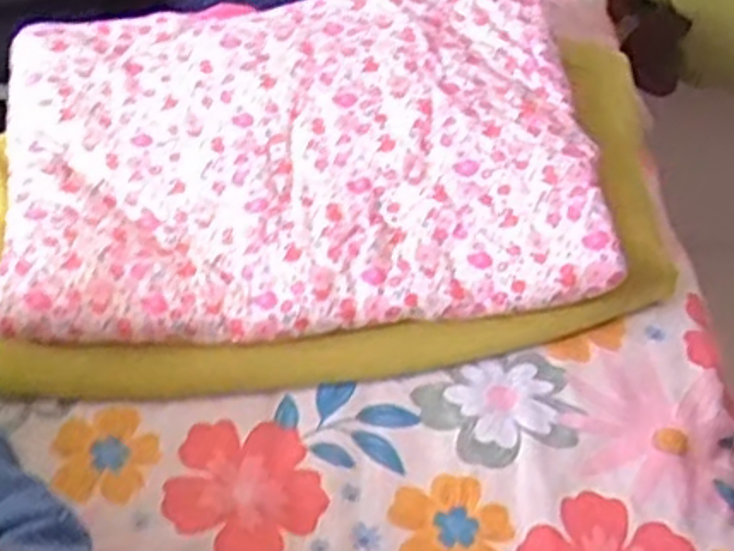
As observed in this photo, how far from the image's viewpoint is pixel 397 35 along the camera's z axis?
72.7cm

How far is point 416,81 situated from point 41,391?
0.34 m

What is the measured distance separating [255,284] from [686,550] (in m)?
0.31

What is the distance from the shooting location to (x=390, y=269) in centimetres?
66.4

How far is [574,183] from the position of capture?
0.68 metres

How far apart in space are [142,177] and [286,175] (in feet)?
0.33

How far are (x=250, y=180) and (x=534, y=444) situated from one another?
0.26 metres

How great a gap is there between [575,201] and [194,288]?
25.7cm

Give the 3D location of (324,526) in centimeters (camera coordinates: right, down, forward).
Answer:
(-2.7, 15.8, 62.6)

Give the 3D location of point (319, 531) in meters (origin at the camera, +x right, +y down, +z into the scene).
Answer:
(-0.030, 0.161, 0.625)

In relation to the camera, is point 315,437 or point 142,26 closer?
point 315,437

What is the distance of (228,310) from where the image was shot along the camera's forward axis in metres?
0.65

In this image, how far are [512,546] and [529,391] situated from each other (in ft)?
0.36

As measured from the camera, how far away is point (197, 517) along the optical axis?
0.63 meters

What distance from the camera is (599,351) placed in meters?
0.71

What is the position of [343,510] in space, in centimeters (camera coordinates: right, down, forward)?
(-1.6, 15.0, 63.3)

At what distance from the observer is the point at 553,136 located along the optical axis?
0.69 m

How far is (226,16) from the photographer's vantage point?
0.76 metres

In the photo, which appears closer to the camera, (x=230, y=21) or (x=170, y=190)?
(x=170, y=190)

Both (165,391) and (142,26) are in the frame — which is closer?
(165,391)

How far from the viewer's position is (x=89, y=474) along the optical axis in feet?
2.08
